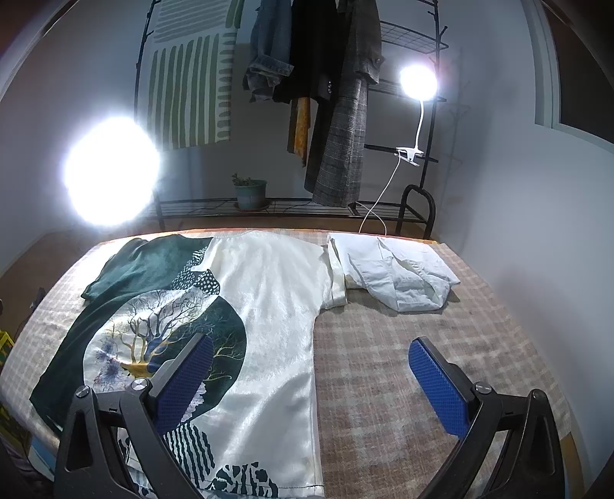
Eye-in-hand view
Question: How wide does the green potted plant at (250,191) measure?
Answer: It's about 13.5 cm across.

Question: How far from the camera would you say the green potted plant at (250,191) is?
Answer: Close to 98.8 cm.

